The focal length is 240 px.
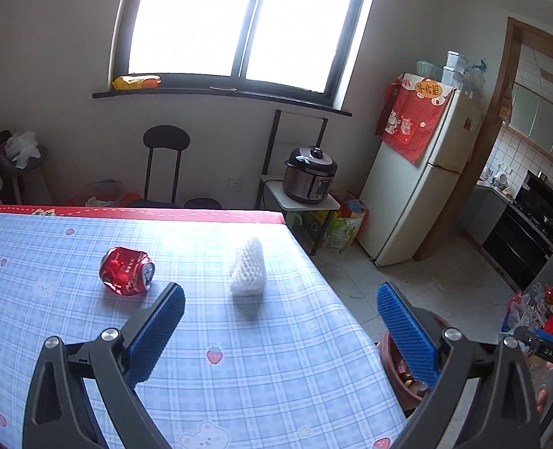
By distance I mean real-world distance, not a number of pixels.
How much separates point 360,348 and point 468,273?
2437 mm

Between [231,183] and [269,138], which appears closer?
[269,138]

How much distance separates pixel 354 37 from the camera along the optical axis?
117.9cm

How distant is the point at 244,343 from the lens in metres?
0.346

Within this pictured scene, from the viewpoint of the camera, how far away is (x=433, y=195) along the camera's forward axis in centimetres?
135.3

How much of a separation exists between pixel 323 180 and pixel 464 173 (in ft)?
3.871

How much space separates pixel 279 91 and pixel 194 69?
1.807ft

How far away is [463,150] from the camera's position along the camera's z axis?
1180 millimetres

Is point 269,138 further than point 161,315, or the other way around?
point 269,138

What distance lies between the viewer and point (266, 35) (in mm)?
1089

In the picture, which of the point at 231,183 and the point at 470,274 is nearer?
the point at 231,183

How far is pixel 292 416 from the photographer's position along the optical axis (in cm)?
25.8

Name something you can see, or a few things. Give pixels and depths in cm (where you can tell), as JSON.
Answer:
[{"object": "crushed red can", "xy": [127, 271], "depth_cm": 36.2}, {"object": "blue checked table", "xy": [165, 390], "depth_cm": 25.0}, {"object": "white foam net", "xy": [248, 272]}]

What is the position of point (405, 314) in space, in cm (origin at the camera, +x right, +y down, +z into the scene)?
(5.2, 3.7, 8.2)

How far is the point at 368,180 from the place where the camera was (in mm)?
1701

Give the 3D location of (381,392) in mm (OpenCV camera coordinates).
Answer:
(155, 253, 267)

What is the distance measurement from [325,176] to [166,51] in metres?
1.136

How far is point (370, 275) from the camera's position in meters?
1.600
